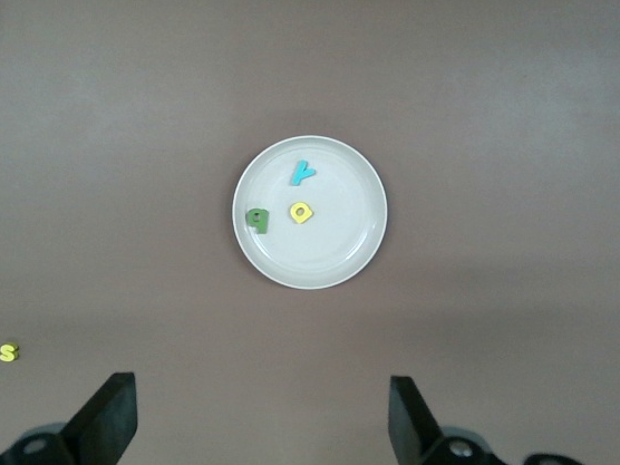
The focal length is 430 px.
Find the depth of the spot at (177, 231). Tell me briefly. Answer: 574 millimetres or so.
camera to the spot at (216, 260) longer than camera to the spot at (452, 441)? Answer: yes
is the spot at (278, 436) further away than 860 millimetres from cam Answer: no
Depth reading at the spot at (194, 244)? Answer in a sentence. Answer: The spot at (194, 244) sits about 578 millimetres away.
Q: distance between the spot at (278, 436) and the spot at (93, 175)? Tell me briefly. Answer: About 446 millimetres apart.
Looking at this photo, what's the depth of the spot at (93, 175)? Tell me briefly. Answer: Roughly 559 millimetres from the viewpoint.
In this picture, how far from the camera is the spot at (153, 337)? Tell me briefly. Answer: Looks like 594 millimetres.
